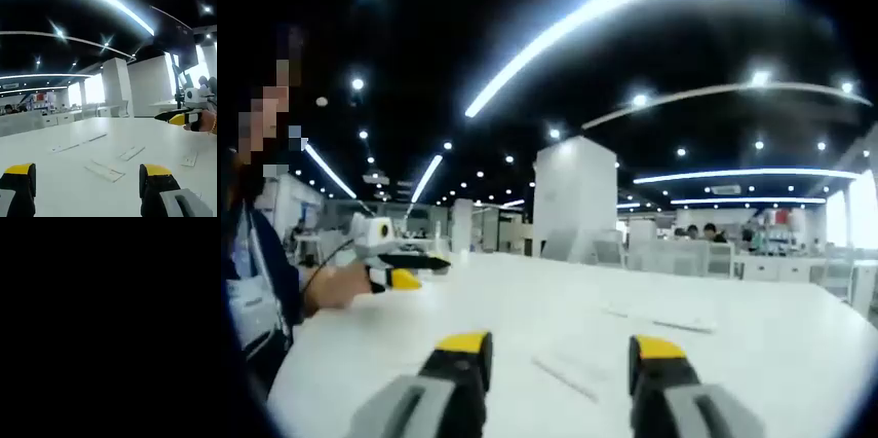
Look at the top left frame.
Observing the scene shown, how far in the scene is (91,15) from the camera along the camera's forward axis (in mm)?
2137

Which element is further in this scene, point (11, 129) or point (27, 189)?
point (11, 129)

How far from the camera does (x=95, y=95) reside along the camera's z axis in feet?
18.347

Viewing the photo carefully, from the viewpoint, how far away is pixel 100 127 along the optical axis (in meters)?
0.842

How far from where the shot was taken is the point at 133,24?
2.668m

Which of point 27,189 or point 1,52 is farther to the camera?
point 1,52

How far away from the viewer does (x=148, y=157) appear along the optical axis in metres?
0.308

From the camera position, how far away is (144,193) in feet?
0.250

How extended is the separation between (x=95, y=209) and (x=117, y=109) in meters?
3.806

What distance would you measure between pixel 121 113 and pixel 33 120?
3248 mm

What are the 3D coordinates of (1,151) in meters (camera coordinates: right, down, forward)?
(-0.513, 0.208, 0.387)

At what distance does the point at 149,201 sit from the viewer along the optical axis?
63 millimetres

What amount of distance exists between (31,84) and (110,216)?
241.59 inches

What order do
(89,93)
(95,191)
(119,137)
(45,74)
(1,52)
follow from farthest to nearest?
(89,93) → (45,74) → (1,52) → (119,137) → (95,191)

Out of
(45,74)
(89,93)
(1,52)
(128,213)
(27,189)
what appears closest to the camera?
(27,189)

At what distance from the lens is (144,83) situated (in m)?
4.585

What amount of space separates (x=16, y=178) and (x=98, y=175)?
0.217 m

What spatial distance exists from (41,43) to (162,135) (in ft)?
11.874

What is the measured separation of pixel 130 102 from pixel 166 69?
1927 mm

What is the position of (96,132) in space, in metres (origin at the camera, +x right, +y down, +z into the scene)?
(-0.071, 0.139, 0.701)

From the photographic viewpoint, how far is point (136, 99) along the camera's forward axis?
4836 millimetres

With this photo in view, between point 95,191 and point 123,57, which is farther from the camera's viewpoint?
point 123,57

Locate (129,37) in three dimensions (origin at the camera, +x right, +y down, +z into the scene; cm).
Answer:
(76.1, -220.5, 328.0)
